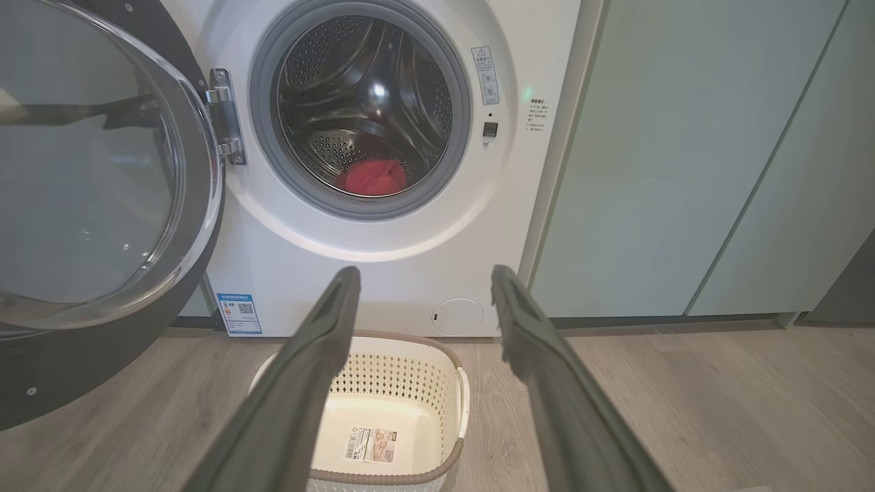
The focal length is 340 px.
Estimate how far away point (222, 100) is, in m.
0.480
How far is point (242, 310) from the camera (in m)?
0.685
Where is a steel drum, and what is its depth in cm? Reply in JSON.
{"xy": [368, 109], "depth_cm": 52.3}
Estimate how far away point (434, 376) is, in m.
0.592
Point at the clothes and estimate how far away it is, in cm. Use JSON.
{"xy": [372, 180], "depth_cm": 57.9}
